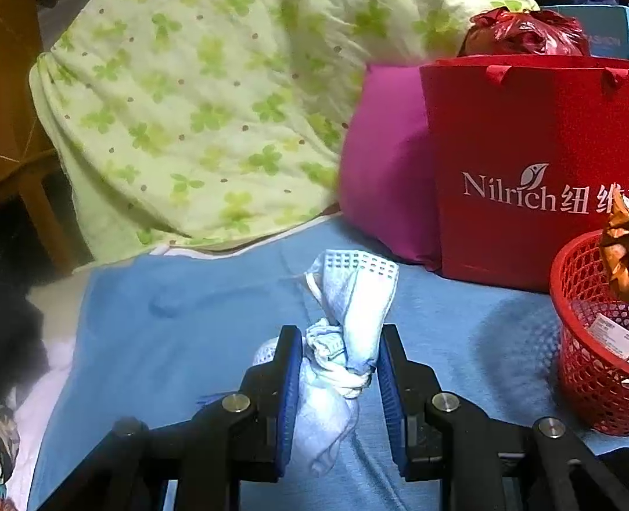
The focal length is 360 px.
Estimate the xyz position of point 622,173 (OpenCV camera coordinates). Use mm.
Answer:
(341, -88, 278)

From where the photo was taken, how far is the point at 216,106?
1.013 metres

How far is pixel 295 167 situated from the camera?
1029 millimetres

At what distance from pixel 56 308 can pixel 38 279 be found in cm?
29.1

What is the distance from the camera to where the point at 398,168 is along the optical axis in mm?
570

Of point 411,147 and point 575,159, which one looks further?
point 411,147

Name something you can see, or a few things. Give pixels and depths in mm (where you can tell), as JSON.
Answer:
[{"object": "blue sheet", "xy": [172, 327], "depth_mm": 652}, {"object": "red paper bag", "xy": [556, 171], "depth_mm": 321}, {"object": "knotted pale-blue face mask", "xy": [350, 310], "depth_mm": 114}, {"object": "magenta cushion", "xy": [387, 171], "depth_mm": 587}, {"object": "red mesh basket", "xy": [625, 392]}, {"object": "green flowered quilt", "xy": [231, 78], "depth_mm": 989}]

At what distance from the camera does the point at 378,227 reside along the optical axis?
646mm

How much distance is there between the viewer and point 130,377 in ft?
1.795

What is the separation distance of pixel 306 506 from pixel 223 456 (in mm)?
312

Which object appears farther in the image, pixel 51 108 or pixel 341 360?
pixel 51 108

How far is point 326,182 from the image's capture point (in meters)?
1.025

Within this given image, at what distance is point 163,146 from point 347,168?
2.043 feet

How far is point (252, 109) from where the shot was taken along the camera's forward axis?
103.2 cm

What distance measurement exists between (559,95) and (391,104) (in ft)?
1.263

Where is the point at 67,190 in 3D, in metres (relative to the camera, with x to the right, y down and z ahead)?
(-0.866, -0.215, 1.014)

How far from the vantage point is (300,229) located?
91.3cm

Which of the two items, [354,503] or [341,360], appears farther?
[354,503]
